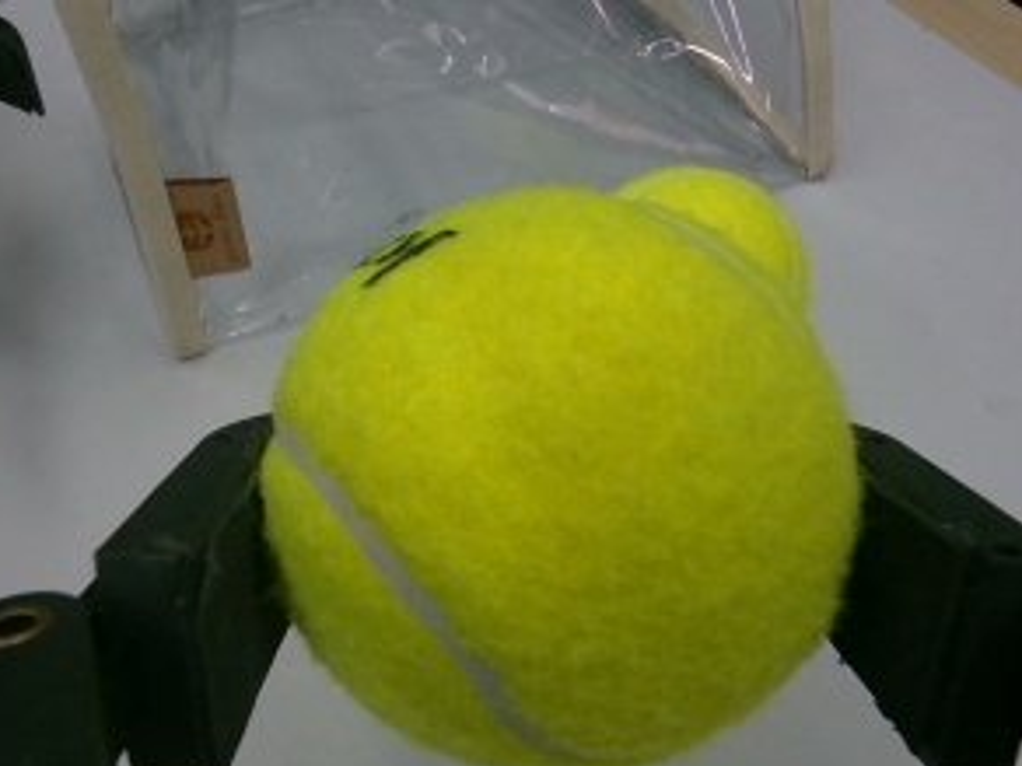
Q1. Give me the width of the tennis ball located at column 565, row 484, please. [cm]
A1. 5.9

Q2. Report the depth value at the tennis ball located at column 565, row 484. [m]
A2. 0.064

